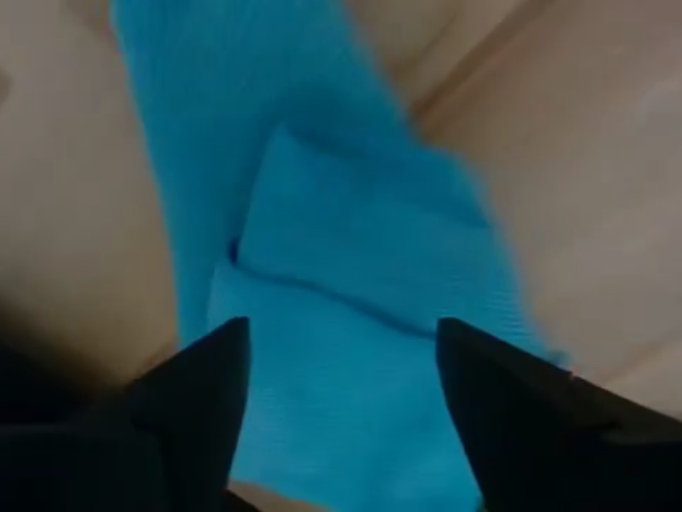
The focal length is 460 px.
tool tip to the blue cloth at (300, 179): 5.6 centimeters
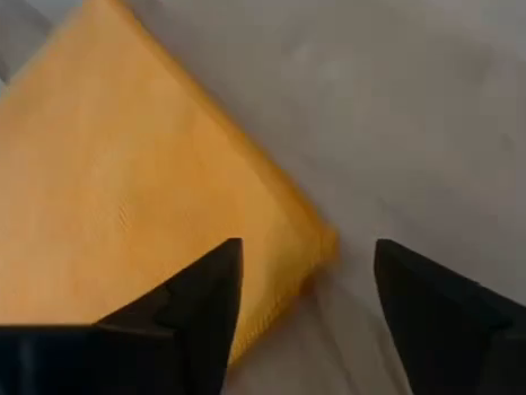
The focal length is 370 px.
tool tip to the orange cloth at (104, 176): 12.3 centimeters
